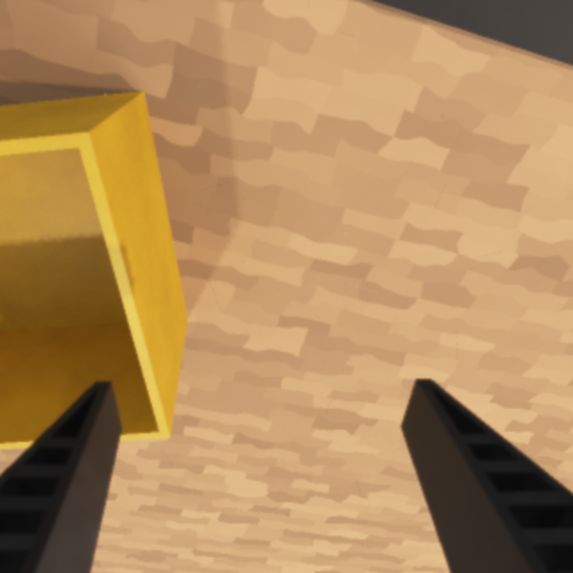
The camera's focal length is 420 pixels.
Which object has the greater depth, the surface at x=397, y=313 or the surface at x=158, y=457?
the surface at x=158, y=457
Looking from the camera, how much further away is the surface at x=140, y=547 than the surface at x=483, y=278?
approx. 13.0 cm
What depth does the camera see the surface at x=351, y=170 at?
approx. 21.7 cm
Out of the surface at x=524, y=71 and the surface at x=186, y=393, which one is the farther away?
the surface at x=186, y=393
